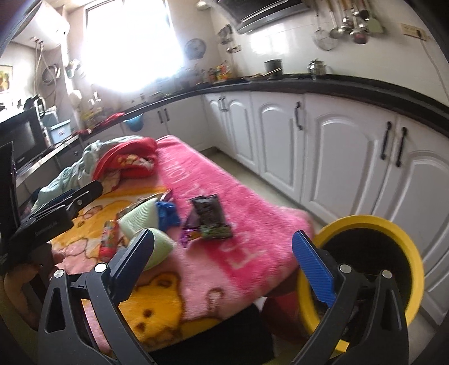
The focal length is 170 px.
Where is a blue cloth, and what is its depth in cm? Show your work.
Position in the image: (167, 215)
Opposite edges: (167, 200), (170, 229)
Size in pixels = √((170 − 167)² + (229 − 200)²) = 29 px
Actual size ≈ 5.5 cm
Depth = focal length × actual size ÷ size in pixels = 170 × 5.5 ÷ 29 = 32.2 cm
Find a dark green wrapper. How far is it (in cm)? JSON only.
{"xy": [210, 216], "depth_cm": 25.5}
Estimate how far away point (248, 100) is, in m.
0.958
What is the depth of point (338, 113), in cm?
48.0
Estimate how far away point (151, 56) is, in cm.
156.7
